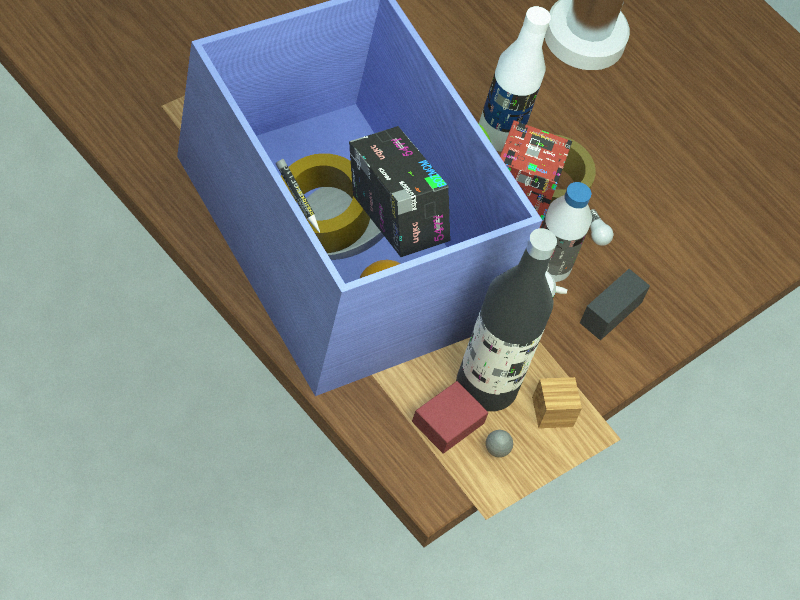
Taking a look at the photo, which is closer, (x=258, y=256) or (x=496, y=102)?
(x=258, y=256)

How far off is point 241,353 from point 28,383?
356mm

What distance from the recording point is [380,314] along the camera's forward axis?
7.553 ft

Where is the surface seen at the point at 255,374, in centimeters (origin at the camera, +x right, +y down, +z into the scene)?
(-24.1, 12.4, 339.3)

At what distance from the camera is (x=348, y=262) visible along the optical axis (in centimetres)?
250.3

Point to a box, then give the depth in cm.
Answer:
(449, 417), 237.4 cm

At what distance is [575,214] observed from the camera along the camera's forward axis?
2443mm

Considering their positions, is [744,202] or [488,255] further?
[744,202]

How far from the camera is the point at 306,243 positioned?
225.7 centimetres

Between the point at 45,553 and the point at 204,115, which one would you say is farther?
the point at 45,553

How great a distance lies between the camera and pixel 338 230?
2376mm

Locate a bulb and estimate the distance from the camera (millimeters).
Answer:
(600,230), 2567 millimeters

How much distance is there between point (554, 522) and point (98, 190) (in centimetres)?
98.0

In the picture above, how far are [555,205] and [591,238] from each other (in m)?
0.148

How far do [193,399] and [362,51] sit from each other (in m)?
0.970

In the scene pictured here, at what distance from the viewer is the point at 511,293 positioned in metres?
2.251

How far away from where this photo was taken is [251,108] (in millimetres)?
2532

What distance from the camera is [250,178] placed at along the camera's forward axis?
2347 mm

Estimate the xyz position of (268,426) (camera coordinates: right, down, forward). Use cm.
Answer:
(-21.6, 20.8, 334.2)
